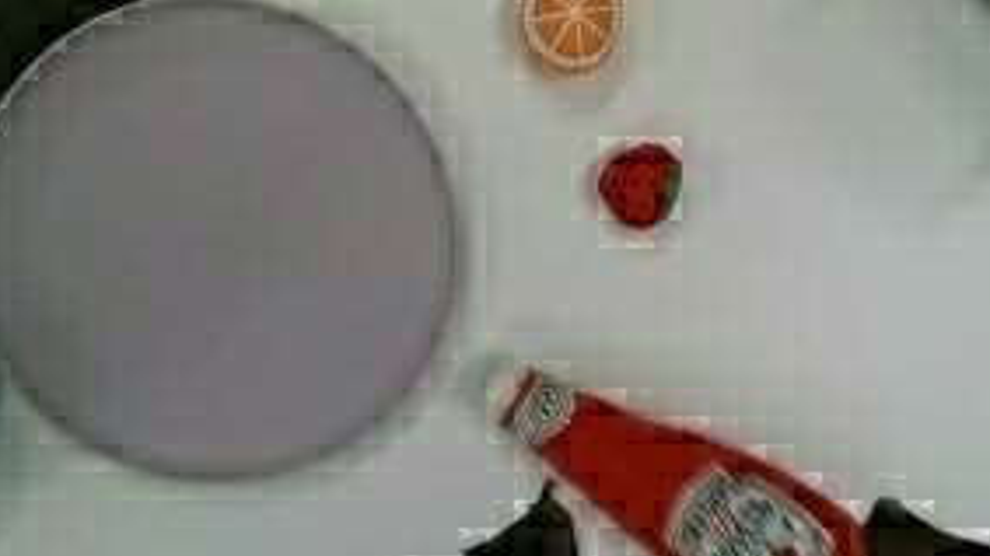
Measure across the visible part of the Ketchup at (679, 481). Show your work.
True span ≈ 5.9 cm
Edge pixels: (647, 546), (702, 437)
Span in the image = √((702 - 647)² + (546 - 437)²) = 122 px
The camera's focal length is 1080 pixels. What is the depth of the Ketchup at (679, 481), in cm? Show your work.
Depth = focal length · true span / span in the image = 1080 · 5.9 / 122 = 52.2 cm
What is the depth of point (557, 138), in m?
0.562
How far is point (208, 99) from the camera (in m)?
0.556
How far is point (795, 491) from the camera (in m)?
0.511
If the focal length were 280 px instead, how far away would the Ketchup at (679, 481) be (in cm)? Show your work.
Depth = focal length · true span / span in the image = 280 · 5.9 / 122 = 13.5 cm
